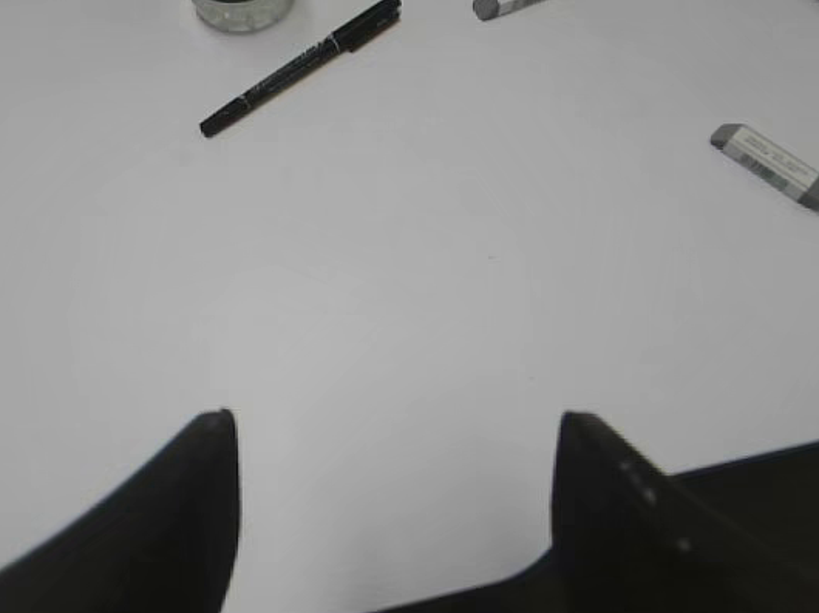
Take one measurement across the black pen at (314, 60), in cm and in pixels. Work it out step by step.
Actual size ~ 13.8 cm
Edge pixels: (205, 134), (400, 4)
Size in the image = sqrt((400 - 205)**2 + (134 - 4)**2) = 234 px
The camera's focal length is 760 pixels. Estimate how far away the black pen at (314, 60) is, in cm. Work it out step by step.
Distance from the camera = focal length * actual size / size in the image = 760 * 13.8 / 234 = 44.8 cm
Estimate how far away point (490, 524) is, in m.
0.319
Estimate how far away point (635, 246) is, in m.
0.380
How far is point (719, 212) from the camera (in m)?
0.390
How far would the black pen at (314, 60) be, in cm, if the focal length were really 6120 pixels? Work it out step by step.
Distance from the camera = focal length * actual size / size in the image = 6120 * 13.8 / 234 = 360.9 cm
